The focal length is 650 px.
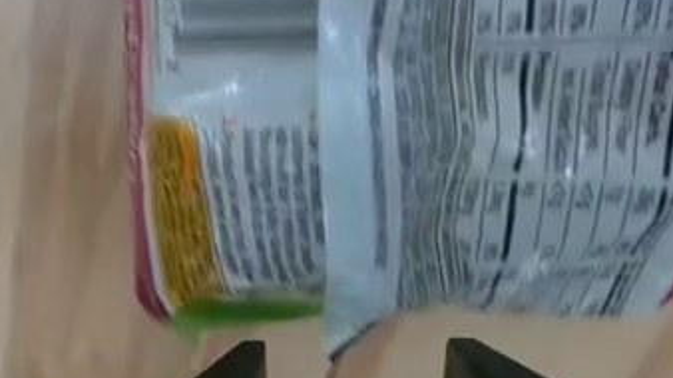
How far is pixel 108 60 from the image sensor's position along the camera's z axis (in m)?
0.13

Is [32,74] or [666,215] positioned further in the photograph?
[32,74]

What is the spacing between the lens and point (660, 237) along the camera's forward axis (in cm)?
10.7

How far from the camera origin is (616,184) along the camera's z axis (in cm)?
10.5

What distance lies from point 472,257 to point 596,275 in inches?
0.83

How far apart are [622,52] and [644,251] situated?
33 millimetres

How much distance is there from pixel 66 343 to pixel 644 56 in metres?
0.13

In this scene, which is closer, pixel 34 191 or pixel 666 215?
pixel 666 215

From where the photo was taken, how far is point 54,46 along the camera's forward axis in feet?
0.42

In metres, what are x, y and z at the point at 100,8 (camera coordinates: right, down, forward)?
(-0.047, -0.035, 0.129)

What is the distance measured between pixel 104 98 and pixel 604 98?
3.71 inches

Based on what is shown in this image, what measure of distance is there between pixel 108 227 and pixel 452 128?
7.9 centimetres

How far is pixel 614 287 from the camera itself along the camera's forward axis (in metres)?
0.11

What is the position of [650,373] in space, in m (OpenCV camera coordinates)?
(0.081, 0.048, 0.166)

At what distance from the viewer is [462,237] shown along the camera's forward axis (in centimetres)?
11.3

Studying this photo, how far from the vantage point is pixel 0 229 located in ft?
0.45

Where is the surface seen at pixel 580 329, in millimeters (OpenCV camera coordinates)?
(61, 35, 160)

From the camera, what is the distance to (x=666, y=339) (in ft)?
0.54

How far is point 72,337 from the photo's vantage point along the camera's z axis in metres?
0.15

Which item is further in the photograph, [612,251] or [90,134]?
[90,134]

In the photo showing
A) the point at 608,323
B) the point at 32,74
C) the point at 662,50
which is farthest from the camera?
the point at 608,323

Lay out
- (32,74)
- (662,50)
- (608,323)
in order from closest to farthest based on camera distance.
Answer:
(662,50) < (32,74) < (608,323)
